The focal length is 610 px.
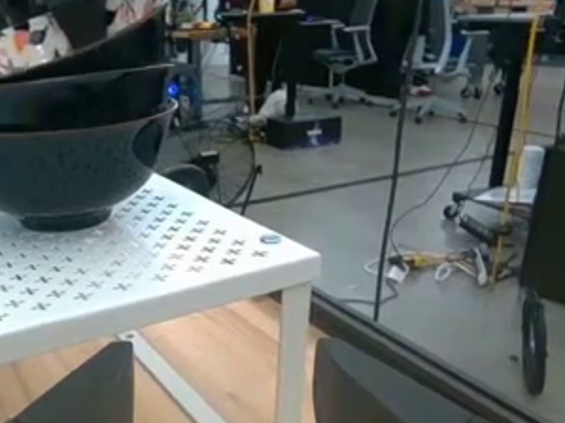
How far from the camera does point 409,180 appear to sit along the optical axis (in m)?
3.541

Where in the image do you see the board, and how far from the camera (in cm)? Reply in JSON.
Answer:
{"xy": [44, 303], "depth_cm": 21.5}

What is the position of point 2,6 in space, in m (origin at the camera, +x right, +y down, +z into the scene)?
(-0.607, -0.448, 1.278)

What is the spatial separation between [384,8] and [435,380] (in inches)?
153.96

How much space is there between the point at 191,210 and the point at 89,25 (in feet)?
0.362

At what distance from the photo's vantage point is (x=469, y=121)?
429.6 centimetres

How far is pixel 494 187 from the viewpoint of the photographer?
2911 millimetres

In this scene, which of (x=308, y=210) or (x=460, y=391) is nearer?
(x=460, y=391)

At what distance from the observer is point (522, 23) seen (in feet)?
7.878

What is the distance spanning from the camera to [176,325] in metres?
0.478

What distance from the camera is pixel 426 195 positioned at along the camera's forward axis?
10.775 feet

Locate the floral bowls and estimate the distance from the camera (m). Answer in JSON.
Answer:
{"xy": [40, 106], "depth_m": 0.236}

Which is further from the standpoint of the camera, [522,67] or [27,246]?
[522,67]

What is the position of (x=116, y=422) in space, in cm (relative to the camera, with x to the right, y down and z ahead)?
(-2.3, 2.9, 7.9)

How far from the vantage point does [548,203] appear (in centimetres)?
220.7

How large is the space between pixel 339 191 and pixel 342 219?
412 mm

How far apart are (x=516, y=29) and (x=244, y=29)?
1.610 m

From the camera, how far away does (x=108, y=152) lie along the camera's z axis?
0.844 feet

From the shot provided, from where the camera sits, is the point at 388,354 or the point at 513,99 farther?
the point at 513,99
